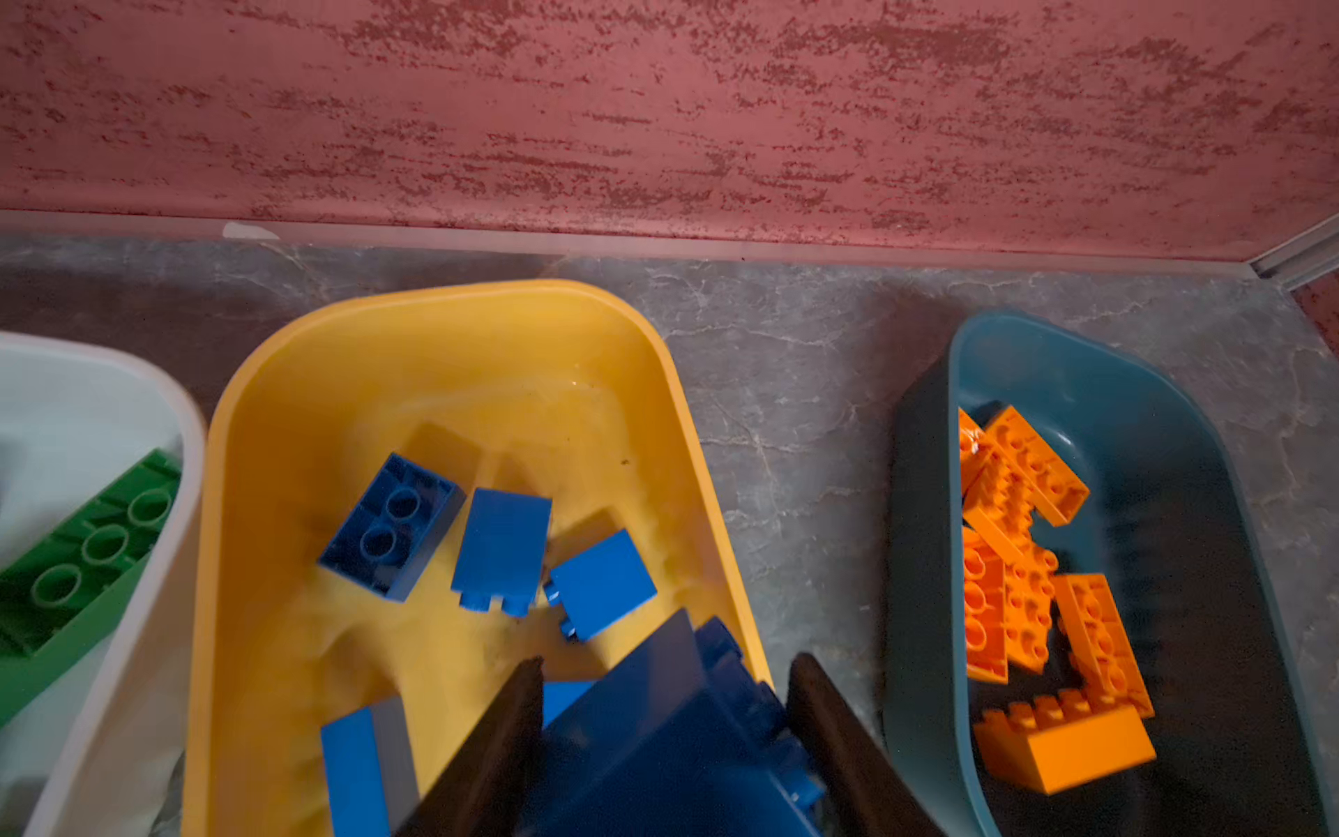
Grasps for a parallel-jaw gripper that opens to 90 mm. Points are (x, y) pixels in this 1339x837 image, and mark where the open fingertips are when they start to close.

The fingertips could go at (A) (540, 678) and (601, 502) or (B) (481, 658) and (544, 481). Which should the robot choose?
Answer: B

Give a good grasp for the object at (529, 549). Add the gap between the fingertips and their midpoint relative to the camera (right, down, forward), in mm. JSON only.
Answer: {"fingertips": [[446, 554], [569, 566]], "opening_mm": 53, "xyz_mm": [-69, 60, 210]}

